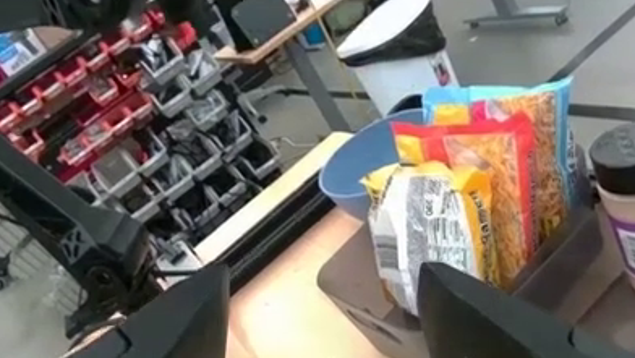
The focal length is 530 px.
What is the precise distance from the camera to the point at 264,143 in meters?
2.383

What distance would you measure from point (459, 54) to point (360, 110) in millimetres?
659

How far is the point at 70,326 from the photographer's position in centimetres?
255.1

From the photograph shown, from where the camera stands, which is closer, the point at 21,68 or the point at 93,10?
the point at 93,10

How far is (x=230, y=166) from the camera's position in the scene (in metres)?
2.300

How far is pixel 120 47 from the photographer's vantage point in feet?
6.926

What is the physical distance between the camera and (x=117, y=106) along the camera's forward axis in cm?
214.4

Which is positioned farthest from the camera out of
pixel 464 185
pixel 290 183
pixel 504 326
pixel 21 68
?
pixel 21 68

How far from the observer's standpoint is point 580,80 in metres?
2.309

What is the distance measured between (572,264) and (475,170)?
0.097 metres

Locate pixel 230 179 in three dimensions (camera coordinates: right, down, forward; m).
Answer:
(-0.393, 0.001, 2.319)

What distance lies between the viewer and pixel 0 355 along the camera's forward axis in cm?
290.2

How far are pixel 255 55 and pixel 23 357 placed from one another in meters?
2.108

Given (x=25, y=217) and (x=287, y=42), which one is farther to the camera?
(x=287, y=42)

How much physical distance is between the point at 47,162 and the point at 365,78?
4.546ft

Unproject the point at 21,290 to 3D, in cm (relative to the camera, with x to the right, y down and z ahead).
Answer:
(-219.3, 82.9, 365.0)

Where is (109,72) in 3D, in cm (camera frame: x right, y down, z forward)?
(-86.8, -44.4, 211.1)

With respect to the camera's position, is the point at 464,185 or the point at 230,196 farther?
the point at 230,196

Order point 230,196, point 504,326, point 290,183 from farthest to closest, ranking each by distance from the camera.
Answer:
point 230,196
point 290,183
point 504,326

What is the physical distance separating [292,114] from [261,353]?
3.347m

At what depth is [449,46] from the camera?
3360mm

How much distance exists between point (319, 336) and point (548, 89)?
0.289 m

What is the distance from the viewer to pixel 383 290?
1.484ft
